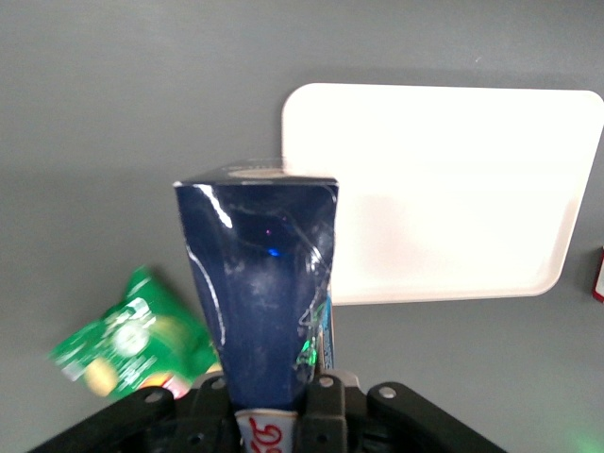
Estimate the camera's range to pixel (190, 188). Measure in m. 0.082 m.
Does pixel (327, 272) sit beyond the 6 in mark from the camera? No.
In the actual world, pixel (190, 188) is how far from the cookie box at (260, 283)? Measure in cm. 2.7 cm.
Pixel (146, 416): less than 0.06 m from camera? No.
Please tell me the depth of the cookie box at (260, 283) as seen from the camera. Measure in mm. 88 mm.
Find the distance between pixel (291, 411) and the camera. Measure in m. 0.099 m.
